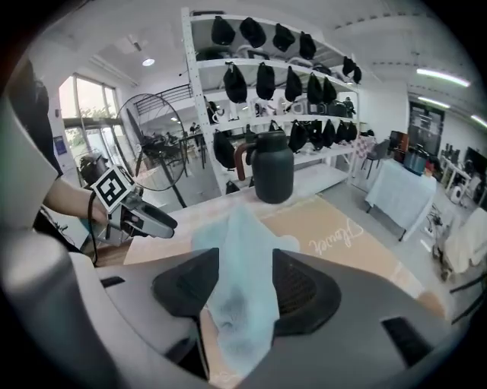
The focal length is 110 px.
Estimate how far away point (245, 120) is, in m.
0.698
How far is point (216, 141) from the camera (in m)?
0.651
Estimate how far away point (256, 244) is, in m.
0.256
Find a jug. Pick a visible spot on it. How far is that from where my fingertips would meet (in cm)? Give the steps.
Where the fingertips would meet: at (238, 246), depth ~ 10.7 cm
Jug: at (271, 156), depth ~ 29.8 cm
Ahead = object depth - fingertip depth = 29.8 - 10.7 = 19.1 cm
Right of the fingertips ~ 7.6 cm
Down from the fingertips ~ -15.2 cm
Straight-line distance = sqrt(ahead**2 + right**2 + down**2) = sqrt(19.1**2 + 7.6**2 + (-15.2)**2) = 25.6 cm
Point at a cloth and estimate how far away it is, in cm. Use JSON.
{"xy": [242, 251], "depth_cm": 24.4}
